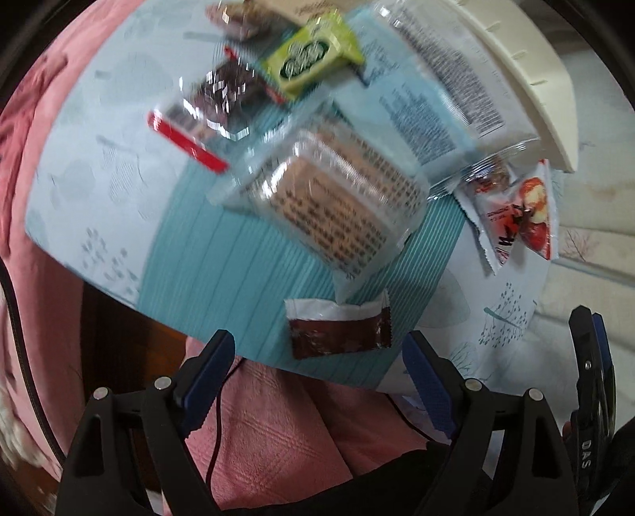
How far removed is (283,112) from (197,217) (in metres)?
0.105

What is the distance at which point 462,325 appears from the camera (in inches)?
9.55

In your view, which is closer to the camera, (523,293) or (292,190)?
(292,190)

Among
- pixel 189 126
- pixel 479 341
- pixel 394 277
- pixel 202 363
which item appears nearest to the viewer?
pixel 202 363

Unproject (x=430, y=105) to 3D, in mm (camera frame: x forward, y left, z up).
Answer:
(125, -76, 109)

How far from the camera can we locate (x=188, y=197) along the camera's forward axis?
165 mm

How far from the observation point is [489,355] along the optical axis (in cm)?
26.6

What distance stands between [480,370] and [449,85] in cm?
34.2

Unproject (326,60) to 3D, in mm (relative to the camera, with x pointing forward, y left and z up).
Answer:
(116, -7, 135)

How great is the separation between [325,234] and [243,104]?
11.7 centimetres

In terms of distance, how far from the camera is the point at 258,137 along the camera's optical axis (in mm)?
164

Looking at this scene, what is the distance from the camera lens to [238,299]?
0.188 meters

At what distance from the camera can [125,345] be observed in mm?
769

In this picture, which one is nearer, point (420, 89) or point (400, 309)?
point (420, 89)

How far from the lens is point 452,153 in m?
0.136

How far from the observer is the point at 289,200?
141 millimetres

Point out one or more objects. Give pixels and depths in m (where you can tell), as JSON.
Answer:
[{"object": "red-and-white packet", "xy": [516, 218]}, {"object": "dark sweet", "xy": [222, 95], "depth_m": 0.138}, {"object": "lime-green sachet", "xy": [314, 60], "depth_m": 0.119}, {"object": "large clear-and-pale-blue bag", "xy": [429, 99]}, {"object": "small brown packet", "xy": [337, 332]}, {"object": "bin", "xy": [544, 99]}]

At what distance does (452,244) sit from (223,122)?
23.3 centimetres
